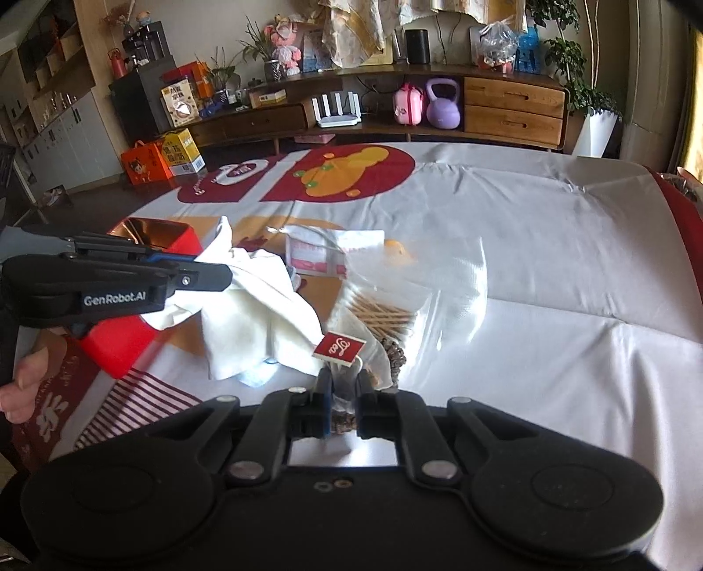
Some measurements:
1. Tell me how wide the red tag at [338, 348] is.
Probably around 1.8 cm.
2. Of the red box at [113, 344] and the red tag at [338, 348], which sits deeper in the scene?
The red box is deeper.
